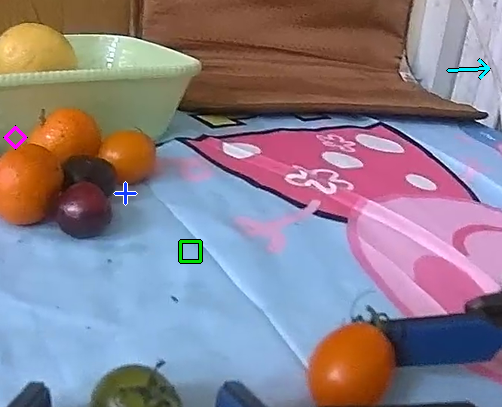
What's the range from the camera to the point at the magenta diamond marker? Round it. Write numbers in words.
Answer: Thirty-one centimetres.
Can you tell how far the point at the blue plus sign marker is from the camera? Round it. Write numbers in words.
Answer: Twenty-nine centimetres.
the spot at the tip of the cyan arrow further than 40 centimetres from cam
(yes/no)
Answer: Yes.
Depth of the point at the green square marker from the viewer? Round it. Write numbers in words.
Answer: Twenty-five centimetres.
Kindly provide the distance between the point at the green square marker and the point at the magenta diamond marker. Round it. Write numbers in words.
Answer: Fourteen centimetres.
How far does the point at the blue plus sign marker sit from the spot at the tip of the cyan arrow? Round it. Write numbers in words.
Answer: Fifty-eight centimetres.
